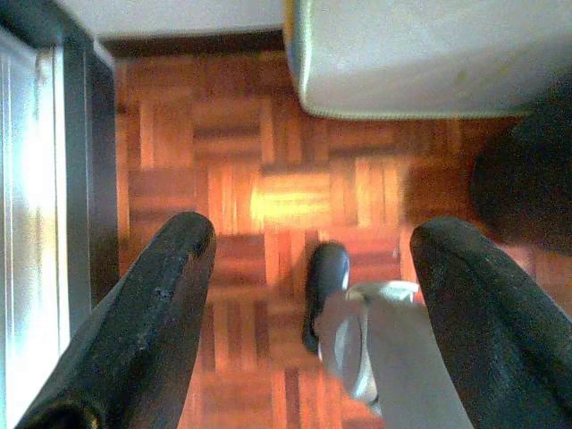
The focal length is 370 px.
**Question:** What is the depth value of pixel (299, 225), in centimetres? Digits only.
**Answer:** 65.8

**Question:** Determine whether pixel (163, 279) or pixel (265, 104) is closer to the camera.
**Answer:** pixel (163, 279)

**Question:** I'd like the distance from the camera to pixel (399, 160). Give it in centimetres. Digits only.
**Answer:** 65.5

